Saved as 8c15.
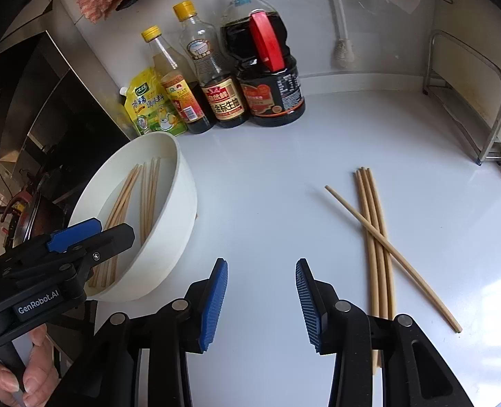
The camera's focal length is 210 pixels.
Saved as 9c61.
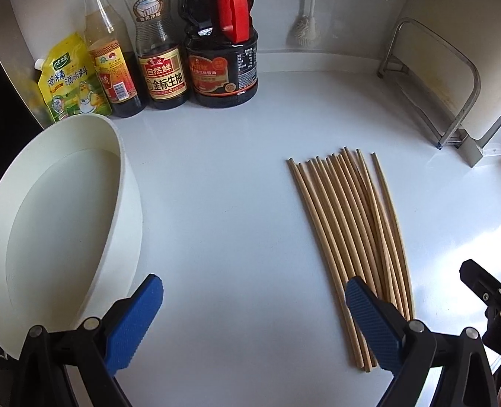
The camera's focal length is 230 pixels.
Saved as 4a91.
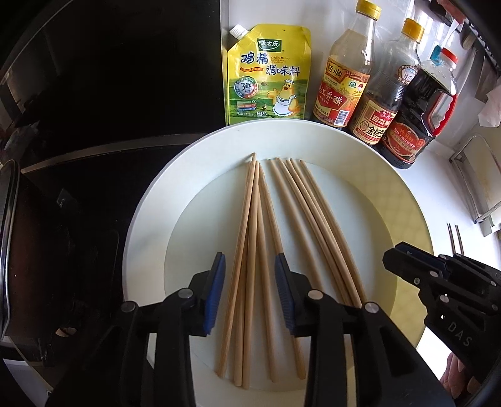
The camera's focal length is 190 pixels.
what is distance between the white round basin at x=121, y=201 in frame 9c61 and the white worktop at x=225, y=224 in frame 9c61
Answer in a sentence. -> distance from the white round basin at x=121, y=201 in frame 9c61 to the white worktop at x=225, y=224 in frame 9c61 is roughly 10.8 cm
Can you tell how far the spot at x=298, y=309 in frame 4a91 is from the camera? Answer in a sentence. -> The spot at x=298, y=309 in frame 4a91 has a depth from the camera of 7.3 cm.
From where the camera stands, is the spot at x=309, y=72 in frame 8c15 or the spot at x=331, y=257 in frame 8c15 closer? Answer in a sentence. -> Between the spot at x=309, y=72 in frame 8c15 and the spot at x=331, y=257 in frame 8c15, the one more in the foreground is the spot at x=331, y=257 in frame 8c15.
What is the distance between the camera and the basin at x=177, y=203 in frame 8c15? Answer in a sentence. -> Seen from the camera, the basin at x=177, y=203 in frame 8c15 lies at a depth of 22.8 cm.
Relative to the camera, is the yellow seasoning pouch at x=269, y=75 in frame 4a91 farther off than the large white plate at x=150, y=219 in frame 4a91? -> yes
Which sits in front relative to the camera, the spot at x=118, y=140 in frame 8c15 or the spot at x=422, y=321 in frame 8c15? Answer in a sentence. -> Between the spot at x=118, y=140 in frame 8c15 and the spot at x=422, y=321 in frame 8c15, the one that comes first in depth is the spot at x=422, y=321 in frame 8c15.
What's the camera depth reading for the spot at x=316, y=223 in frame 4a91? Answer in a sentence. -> Measured from the camera, the spot at x=316, y=223 in frame 4a91 is 19.1 cm away.
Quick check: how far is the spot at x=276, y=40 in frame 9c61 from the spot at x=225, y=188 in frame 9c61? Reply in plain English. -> Straight-line distance, the spot at x=276, y=40 in frame 9c61 to the spot at x=225, y=188 in frame 9c61: 28.7 cm.
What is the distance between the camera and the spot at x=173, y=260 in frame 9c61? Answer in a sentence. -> Seen from the camera, the spot at x=173, y=260 in frame 9c61 lies at a depth of 21.1 cm.
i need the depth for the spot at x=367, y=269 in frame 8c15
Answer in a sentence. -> In camera coordinates, the spot at x=367, y=269 in frame 8c15 has a depth of 18.5 cm.
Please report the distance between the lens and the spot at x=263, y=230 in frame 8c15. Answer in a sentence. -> The distance between the lens and the spot at x=263, y=230 in frame 8c15 is 24.9 cm.
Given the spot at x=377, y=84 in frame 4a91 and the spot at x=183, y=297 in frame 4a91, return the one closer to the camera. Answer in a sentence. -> Of the spot at x=183, y=297 in frame 4a91 and the spot at x=377, y=84 in frame 4a91, the one nearer the lens is the spot at x=183, y=297 in frame 4a91.
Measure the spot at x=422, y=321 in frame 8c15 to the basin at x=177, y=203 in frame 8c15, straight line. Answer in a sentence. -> Measured in 3D, the distance from the spot at x=422, y=321 in frame 8c15 to the basin at x=177, y=203 in frame 8c15 is 29.4 cm.
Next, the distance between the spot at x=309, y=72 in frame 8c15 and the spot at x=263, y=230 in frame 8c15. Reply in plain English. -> Straight-line distance, the spot at x=309, y=72 in frame 8c15 to the spot at x=263, y=230 in frame 8c15: 32.2 cm.
